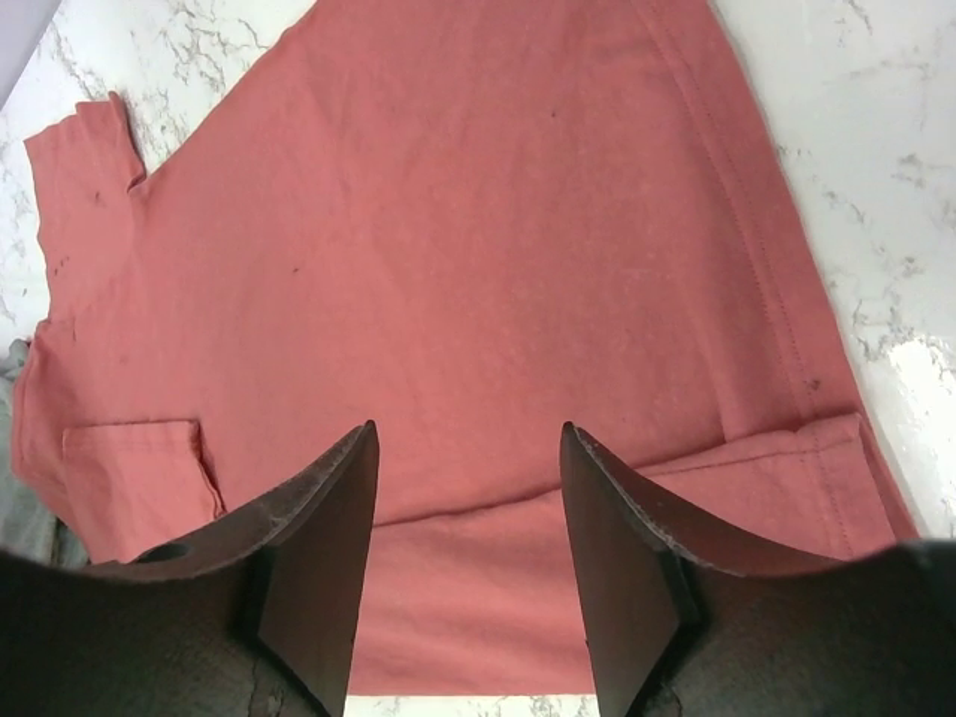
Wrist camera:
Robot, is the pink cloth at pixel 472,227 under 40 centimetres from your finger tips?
Yes.
